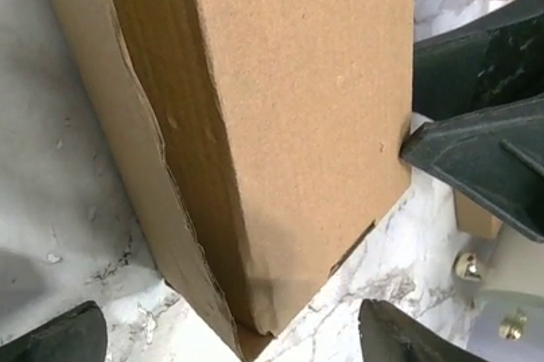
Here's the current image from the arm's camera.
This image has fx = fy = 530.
In the approach direction, what's the distance between the fingertips and the box seen at (241, 46), in cm? Answer in JSON.

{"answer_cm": 1.9}

How far laterally do the gripper fingers have to travel to be aligned with the box seen at (241, 46), in cm? Answer in JSON. Positive means right.

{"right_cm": 0.4}

